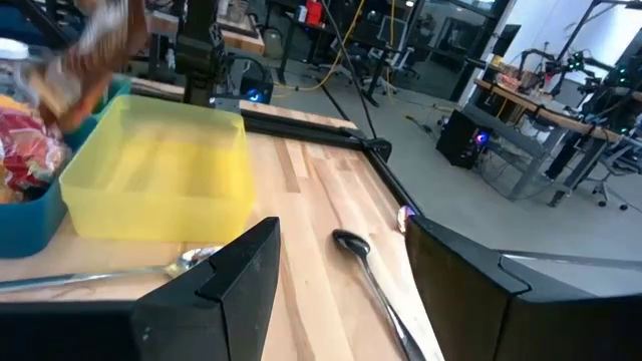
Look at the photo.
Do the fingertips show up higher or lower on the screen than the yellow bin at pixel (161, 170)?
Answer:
Lower.
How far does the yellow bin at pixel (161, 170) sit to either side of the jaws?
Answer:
Left by 243 mm.
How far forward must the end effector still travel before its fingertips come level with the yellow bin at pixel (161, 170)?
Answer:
Roughly 354 mm.
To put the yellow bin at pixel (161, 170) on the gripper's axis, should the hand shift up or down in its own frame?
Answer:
Down.
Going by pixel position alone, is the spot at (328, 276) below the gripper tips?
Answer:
Yes.
